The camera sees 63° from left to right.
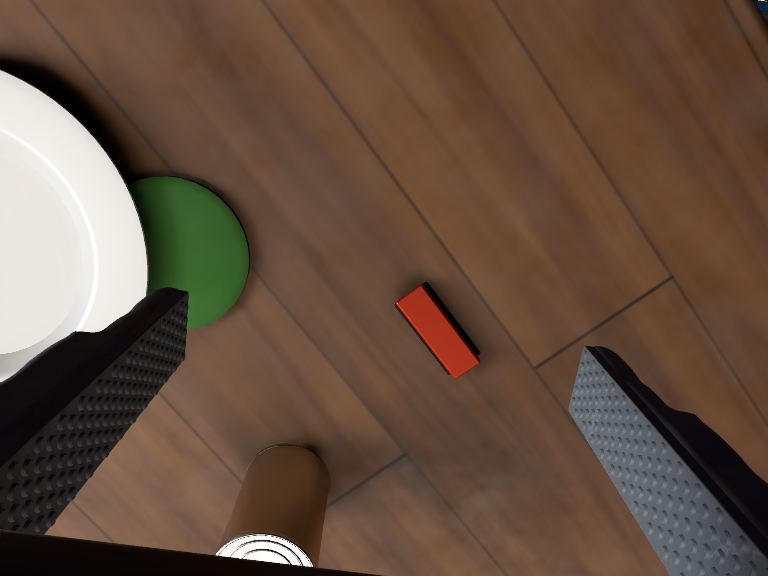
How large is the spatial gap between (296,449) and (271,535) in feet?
0.339

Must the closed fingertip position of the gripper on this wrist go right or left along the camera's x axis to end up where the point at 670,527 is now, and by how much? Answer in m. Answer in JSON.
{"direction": "right", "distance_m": 0.064}

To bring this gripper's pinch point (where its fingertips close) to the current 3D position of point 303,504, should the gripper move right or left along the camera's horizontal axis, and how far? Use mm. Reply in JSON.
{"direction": "left", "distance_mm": 55}

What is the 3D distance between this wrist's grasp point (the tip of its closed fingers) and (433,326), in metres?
0.250

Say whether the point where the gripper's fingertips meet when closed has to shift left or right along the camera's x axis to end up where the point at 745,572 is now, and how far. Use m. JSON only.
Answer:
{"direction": "right", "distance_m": 0.064}

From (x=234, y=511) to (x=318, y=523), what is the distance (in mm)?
58

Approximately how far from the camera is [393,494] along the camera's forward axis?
504 mm

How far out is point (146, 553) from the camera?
7.2cm

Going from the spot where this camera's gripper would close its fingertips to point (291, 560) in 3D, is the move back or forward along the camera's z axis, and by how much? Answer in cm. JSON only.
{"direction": "forward", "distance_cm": 18.8}

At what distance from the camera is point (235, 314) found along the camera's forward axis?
46.3 centimetres

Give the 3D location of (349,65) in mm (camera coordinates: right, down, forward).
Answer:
(-23, -148, 417)

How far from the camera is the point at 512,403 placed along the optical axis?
1.584 feet

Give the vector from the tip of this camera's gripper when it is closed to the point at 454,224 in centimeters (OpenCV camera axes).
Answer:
(5.0, -6.6, 23.8)

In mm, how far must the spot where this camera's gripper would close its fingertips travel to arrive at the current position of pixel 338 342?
265

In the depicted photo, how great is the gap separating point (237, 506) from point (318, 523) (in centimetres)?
5.7

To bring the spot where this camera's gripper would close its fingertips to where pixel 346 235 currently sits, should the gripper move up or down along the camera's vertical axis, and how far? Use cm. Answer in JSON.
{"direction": "up", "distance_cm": 5.8}

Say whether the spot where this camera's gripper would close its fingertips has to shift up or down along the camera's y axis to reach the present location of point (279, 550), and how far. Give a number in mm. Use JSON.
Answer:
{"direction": "down", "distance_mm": 143}

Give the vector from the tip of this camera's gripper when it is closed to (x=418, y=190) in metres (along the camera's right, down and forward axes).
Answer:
(0.024, -0.089, 0.232)

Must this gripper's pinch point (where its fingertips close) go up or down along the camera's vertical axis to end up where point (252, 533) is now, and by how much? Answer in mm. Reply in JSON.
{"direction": "down", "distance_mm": 130}

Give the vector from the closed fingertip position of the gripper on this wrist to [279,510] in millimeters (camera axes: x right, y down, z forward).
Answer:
(-68, 124, 203)
